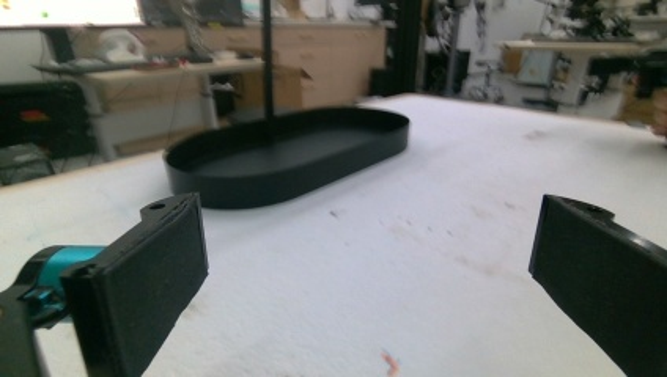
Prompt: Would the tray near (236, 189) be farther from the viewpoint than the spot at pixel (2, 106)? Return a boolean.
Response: False

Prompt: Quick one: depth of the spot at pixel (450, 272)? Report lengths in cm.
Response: ~20.6 cm

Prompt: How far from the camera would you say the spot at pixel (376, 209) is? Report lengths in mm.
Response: ~279 mm

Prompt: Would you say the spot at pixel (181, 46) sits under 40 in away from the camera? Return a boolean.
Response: False

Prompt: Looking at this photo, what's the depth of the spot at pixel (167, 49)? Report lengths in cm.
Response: ~175.4 cm

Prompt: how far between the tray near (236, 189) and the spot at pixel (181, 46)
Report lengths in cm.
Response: ~184.9 cm

